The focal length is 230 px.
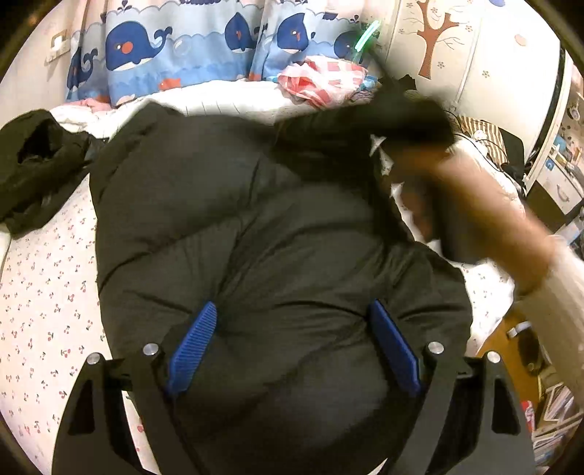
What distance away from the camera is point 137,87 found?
570mm

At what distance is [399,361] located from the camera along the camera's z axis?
73mm

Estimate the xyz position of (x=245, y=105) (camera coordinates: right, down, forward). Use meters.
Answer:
(-0.156, -0.447, 0.620)

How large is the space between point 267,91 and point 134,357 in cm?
88.2

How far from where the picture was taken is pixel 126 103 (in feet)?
1.87

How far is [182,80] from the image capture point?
2.199ft

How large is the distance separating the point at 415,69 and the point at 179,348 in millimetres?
1793

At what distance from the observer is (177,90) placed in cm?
65.4

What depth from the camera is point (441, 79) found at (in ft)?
3.00

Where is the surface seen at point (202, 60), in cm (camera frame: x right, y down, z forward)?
(-38.9, -78.5, 66.6)

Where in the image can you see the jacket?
[263, 227]

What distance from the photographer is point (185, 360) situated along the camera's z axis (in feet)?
0.24

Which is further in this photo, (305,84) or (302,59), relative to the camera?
(302,59)

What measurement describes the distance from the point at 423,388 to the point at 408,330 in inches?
1.22

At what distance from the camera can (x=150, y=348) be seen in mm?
67

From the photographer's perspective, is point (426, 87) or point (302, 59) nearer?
point (302, 59)
